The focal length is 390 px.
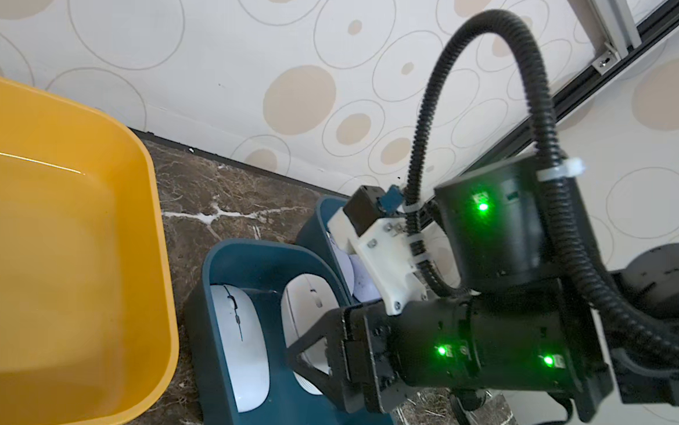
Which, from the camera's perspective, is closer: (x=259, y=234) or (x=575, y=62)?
(x=259, y=234)

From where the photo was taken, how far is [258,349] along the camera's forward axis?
336 mm

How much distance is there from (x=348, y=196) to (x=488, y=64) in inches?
11.78

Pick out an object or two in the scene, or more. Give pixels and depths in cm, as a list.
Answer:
- yellow bin [0, 264]: 25.8 cm

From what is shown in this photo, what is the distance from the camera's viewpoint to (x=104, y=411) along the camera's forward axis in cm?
24.3

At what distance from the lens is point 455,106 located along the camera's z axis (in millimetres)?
666

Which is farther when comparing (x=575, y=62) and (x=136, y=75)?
(x=575, y=62)

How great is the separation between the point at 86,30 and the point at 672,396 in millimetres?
499

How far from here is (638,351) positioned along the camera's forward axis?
6.90 inches

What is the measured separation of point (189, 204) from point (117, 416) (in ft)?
0.84

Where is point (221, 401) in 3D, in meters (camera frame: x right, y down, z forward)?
(-0.083, 0.124, 0.257)

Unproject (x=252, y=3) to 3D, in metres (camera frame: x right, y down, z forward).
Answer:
(-0.093, -0.203, 0.424)

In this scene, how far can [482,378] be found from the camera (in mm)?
225

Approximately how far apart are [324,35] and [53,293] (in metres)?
0.38

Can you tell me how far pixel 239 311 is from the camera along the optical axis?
348 mm

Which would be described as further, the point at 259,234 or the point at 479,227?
the point at 259,234

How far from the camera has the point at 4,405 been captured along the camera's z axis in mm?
214

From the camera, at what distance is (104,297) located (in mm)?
293
